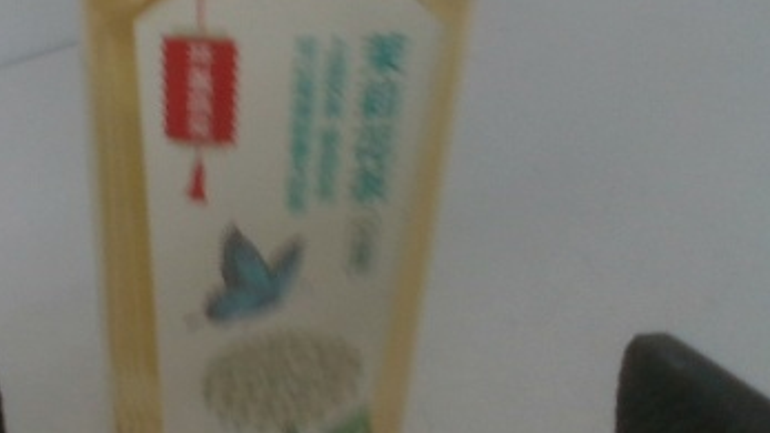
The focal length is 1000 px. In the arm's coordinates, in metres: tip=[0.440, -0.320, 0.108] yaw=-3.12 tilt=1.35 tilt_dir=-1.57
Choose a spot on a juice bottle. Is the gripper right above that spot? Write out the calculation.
Juice bottle: pixel (276, 185)
Where the gripper would land: below the image
Offset right in the image ≈ -0.005 m
Offset up in the image ≈ 0.041 m
Image right, in the arm's axes = (cos(yaw), sin(yaw)) = (cos(-3.12), sin(-3.12)) = (-1.000, -0.022)
Image up, in the arm's axes = (-sin(yaw), cos(yaw)) = (0.022, -1.000)
Move = offset right * image right + offset up * image up = -0.005 * (-1.000, -0.022) + 0.041 * (0.022, -1.000) = (0.006, -0.041) m
Target = tip + move = (0.440, -0.320) + (0.006, -0.041) = (0.446, -0.361) m
Length of the move = sqrt(0.006^2 + (-0.041)^2) = 0.041 m
Lined up (within 0.02 m)? 0.041 >= 0.02, so no
